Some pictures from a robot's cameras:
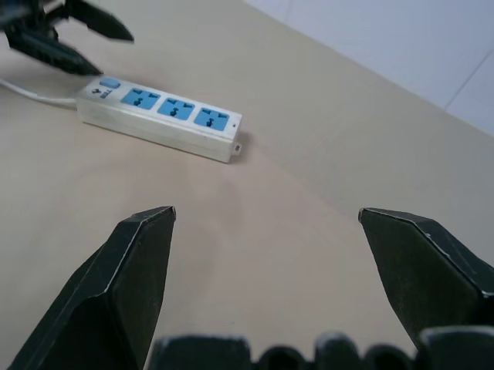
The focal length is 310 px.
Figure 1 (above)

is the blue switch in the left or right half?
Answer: left
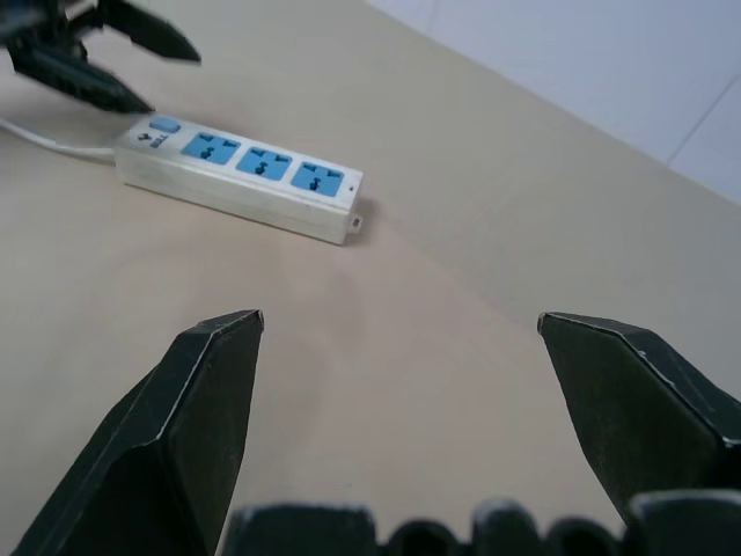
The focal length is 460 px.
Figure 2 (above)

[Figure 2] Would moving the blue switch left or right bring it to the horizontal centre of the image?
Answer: right
